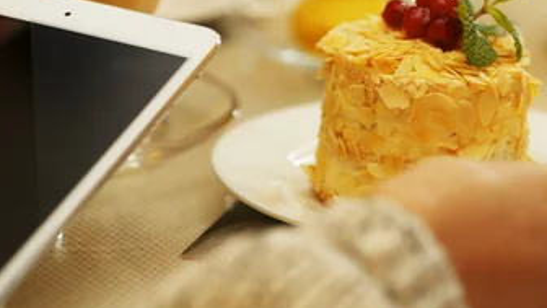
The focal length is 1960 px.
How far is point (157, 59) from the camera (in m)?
0.717
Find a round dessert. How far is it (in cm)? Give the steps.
Pixel: (422, 88)
Edges: (305, 167), (516, 33)
Size in the image = √((516 - 305)² + (167 - 33)²) = 250 px
True size ≈ 9.7 cm
Distance from the camera = focal length · true size / size in the image = 1960 · 9.7 / 250 = 76.0 cm
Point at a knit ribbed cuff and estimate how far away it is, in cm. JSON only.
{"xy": [409, 277], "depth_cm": 61.2}
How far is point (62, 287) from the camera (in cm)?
72.0
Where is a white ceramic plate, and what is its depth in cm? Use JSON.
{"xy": [293, 145], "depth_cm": 81.8}
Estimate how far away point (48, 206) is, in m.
0.667
